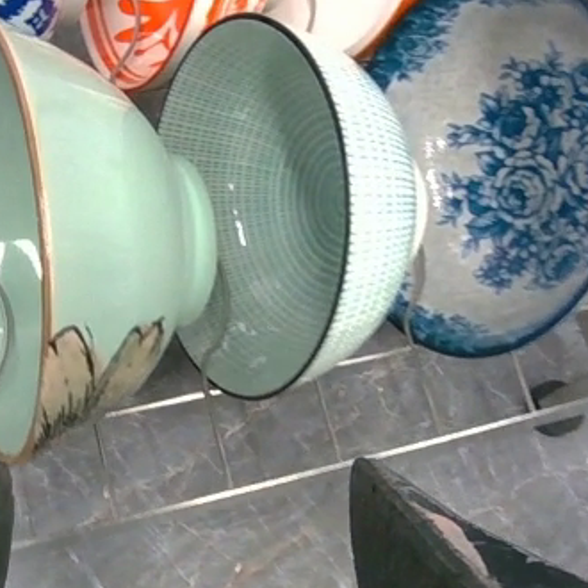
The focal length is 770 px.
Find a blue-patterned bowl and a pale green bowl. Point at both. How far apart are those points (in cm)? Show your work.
Blue-patterned bowl: at (519, 86), depth ≈ 25.4 cm
Pale green bowl: at (73, 207), depth ≈ 16.6 cm
Difference across the image ≈ 14.8 cm
Depth difference = 25.4 - 16.6 = 8.8 cm
Straight-line distance = √(difference across the image² + depth difference²) = √(14.8² + 8.8²) = 17.2 cm
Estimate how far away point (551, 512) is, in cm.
31.3
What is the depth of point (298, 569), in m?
0.291
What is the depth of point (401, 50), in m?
0.261
